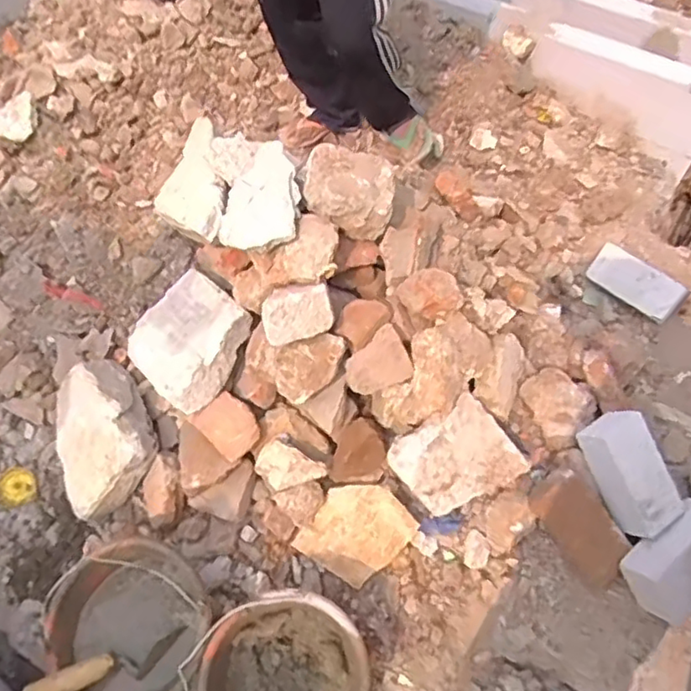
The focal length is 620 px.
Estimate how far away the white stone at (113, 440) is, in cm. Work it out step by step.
Edges: (83, 362), (115, 510)
Physical span ≈ 27.2 cm
Span in pixels = √((115 − 83)² + (510 − 362)²) = 151 px
Distance from the camera = focal length × physical span / span in pixels = 620 × 27.2 / 151 = 111.7 cm
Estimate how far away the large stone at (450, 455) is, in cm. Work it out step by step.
Edges: (410, 493), (503, 429)
Physical span ≈ 20.9 cm
Span in pixels = √((503 − 410)² + (493 − 429)²) = 113 px
Distance from the camera = focal length × physical span / span in pixels = 620 × 20.9 / 113 = 114.7 cm
